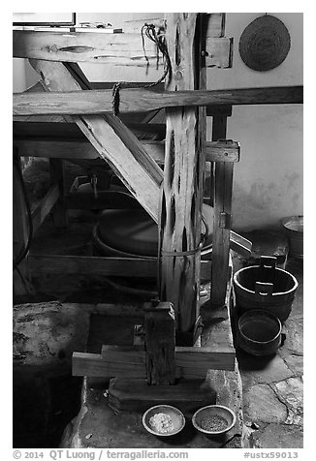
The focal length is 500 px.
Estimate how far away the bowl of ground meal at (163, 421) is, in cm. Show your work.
Edge pixels: (141, 421), (185, 421)
Real size: about 28.3 cm
Size in the image = 185 - 141 = 44 px
Depth = focal length * real size / size in the image = 500 * 28.3 / 44 = 321.6 cm
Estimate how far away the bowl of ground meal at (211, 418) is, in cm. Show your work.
Edge pixels: (191, 420), (236, 420)
Real size: about 29.4 cm
Size in the image = 236 - 191 = 45 px
Depth = focal length * real size / size in the image = 500 * 29.4 / 45 = 326.7 cm
